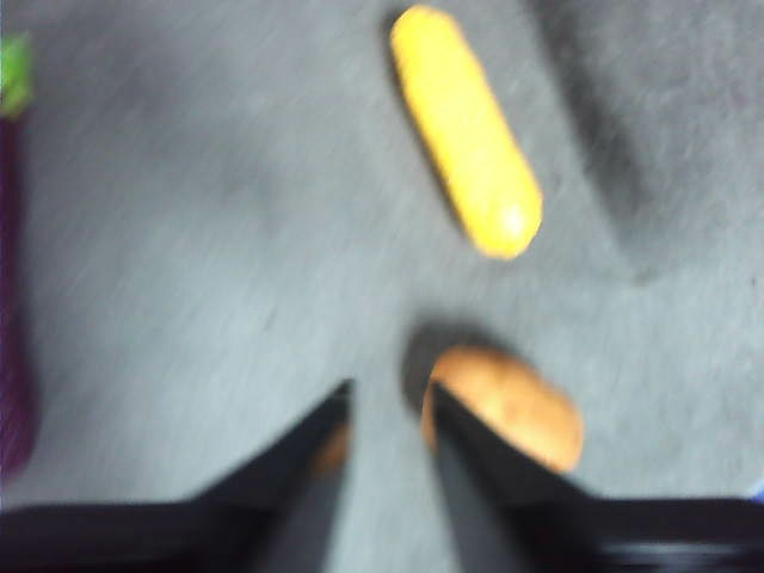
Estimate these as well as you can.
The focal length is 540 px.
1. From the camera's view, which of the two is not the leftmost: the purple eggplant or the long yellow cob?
the long yellow cob
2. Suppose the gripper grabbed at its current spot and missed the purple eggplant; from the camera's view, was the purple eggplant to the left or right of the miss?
left
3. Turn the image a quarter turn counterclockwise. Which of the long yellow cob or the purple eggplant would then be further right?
the purple eggplant
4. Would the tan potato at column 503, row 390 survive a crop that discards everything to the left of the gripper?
yes
